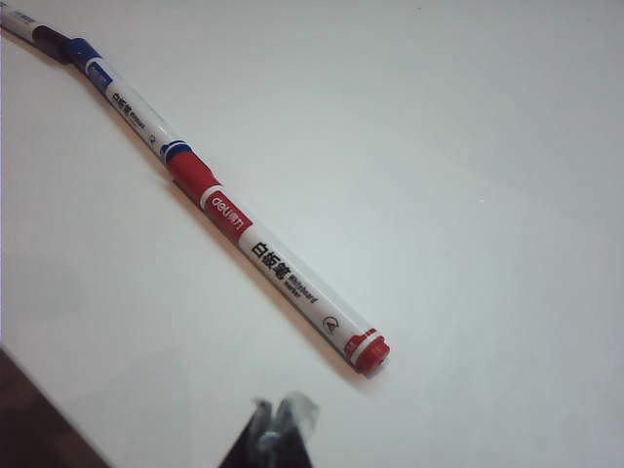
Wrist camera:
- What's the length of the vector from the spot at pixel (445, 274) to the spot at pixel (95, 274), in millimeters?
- 157 mm
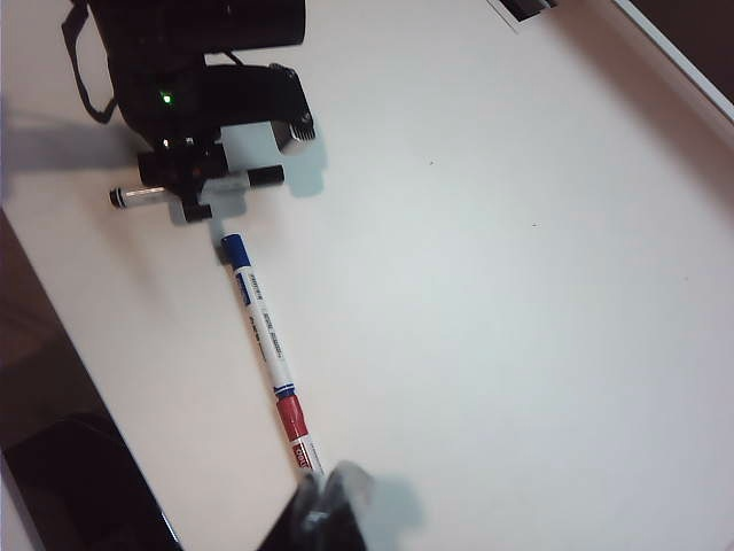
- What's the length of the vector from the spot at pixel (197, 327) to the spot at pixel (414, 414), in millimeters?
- 188 mm
